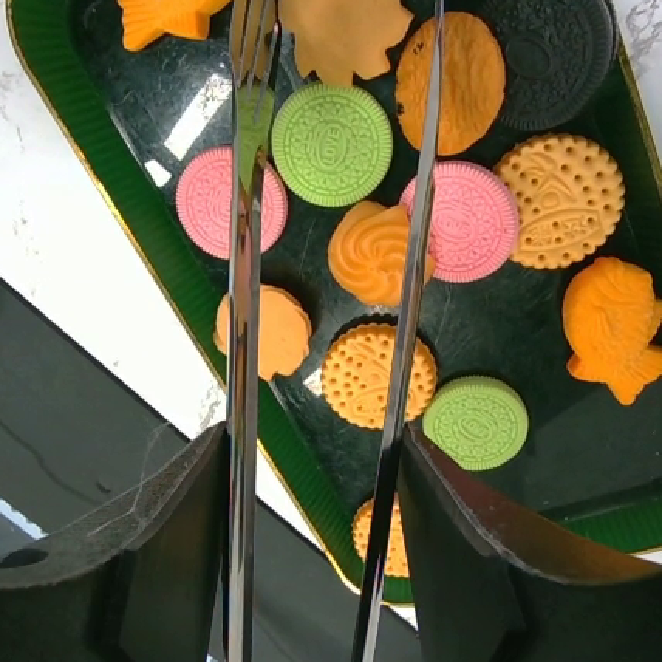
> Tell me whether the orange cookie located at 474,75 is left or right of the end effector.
Right.
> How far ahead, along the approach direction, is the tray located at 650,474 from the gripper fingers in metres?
0.051 meters.
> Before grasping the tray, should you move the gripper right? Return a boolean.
True
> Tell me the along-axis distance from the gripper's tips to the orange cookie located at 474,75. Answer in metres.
0.112 meters.
